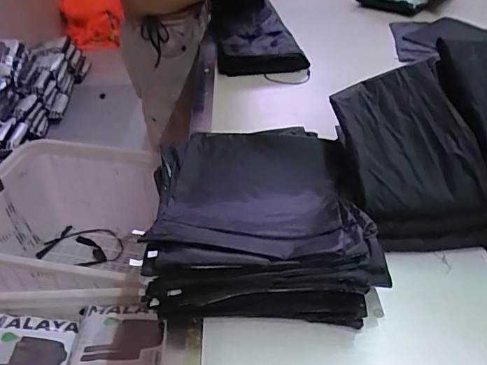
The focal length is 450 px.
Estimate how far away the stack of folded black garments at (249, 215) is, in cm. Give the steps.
Endpoints: (139, 241), (378, 241)
Physical span ≈ 37.9 cm
Apparent span = 378 − 139 = 239 px
Depth = focal length × physical span ÷ apparent span = 450 × 37.9 ÷ 239 = 71.4 cm
